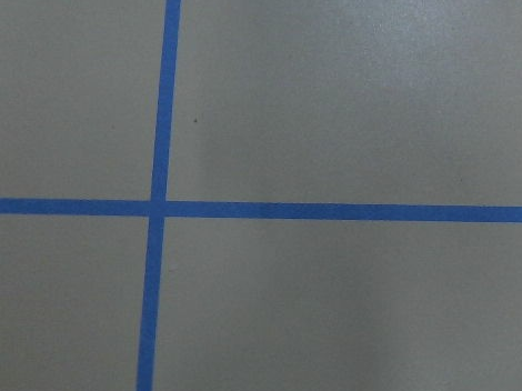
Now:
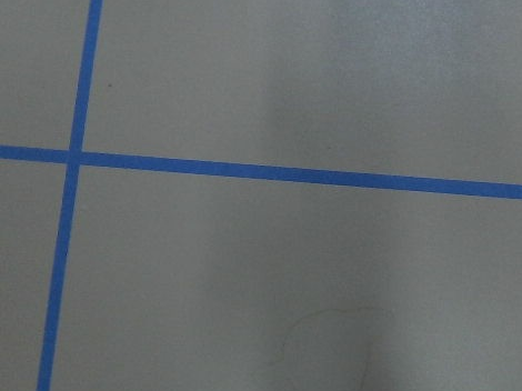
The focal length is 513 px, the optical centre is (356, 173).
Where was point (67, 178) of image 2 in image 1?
[150, 233]
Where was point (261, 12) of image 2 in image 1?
[365, 33]
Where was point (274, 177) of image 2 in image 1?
[396, 217]
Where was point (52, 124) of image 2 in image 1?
[129, 171]
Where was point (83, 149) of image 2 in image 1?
[168, 198]
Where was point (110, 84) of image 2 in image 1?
[195, 122]
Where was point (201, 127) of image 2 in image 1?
[306, 165]
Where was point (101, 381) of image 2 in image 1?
out of view
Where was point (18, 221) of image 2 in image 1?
[93, 288]
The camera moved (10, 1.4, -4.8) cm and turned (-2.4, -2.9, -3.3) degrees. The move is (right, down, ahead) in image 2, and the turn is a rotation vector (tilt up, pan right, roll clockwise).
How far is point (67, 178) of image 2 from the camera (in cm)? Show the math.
In image 1: (150, 233)
Lens distortion: small
With the camera's turn undone = (150, 233) rotated by (2.4, 2.9, 3.3) degrees = (178, 199)
Parallax in x = 178 - 67 = 111 px
Pixels from centre = 178 - 356 = -178 px
Depth = (focal length * move right - pixels from centre * move ahead) / parallax = (513 * 10 - (-178) * (-4.8)) / 111 = (5130 - 854.4) / 111 = 4275.6 / 111 = 38.5 cm
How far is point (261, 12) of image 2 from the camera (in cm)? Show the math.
In image 1: (365, 33)
Lens distortion: small
With the camera's turn undone = (365, 33) rotated by (2.4, 2.9, 3.3) degrees = (400, 11)
Parallax in x = 400 - 261 = 139 px
Pixels from centre = 400 - 356 = 44 px
Depth = (focal length * move right - pixels from centre * move ahead) / parallax = (513 * 10 - 44 * (-4.8)) / 139 = (5130 - (-211.2)) / 139 = 5341.2 / 139 = 38.4 cm
